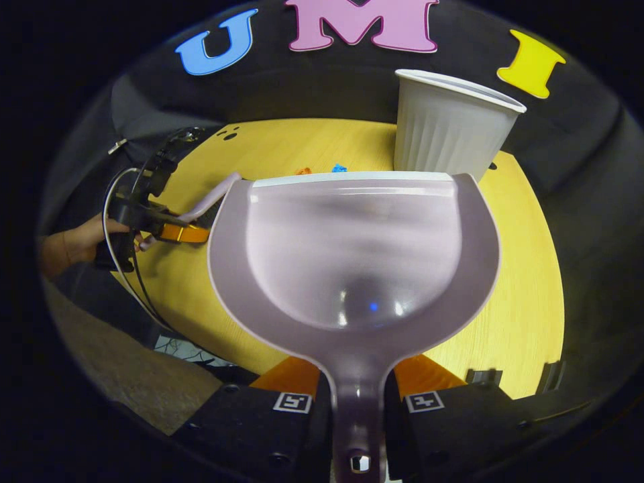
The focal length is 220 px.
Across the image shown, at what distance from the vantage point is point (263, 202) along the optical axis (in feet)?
0.609

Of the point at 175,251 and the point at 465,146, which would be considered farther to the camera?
the point at 175,251

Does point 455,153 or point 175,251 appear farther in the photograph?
point 175,251

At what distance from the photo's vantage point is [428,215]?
155mm

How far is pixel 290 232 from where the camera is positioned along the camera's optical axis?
17.8 cm

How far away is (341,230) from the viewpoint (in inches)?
6.70

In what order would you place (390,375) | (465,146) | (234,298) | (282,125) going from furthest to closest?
(282,125), (465,146), (234,298), (390,375)

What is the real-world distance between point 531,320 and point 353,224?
0.352 meters

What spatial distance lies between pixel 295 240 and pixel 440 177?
136 millimetres

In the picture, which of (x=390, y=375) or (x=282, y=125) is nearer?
(x=390, y=375)

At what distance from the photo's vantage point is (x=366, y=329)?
0.139m

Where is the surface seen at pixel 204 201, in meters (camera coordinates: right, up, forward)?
(-0.227, 0.085, 0.359)

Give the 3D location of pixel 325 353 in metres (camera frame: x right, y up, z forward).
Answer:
(-0.001, -0.075, 0.111)

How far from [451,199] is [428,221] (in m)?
0.032

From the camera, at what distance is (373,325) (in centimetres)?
14.0

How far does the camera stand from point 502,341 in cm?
20.3

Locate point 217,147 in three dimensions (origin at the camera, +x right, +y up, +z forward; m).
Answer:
(-0.404, 0.390, 0.658)

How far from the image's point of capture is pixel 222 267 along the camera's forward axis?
0.141 m

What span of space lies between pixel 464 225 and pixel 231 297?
18.1cm

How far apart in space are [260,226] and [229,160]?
547 mm

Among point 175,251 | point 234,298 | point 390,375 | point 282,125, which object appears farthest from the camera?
point 282,125

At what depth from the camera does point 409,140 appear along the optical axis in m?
0.282

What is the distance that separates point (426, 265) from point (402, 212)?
0.166ft
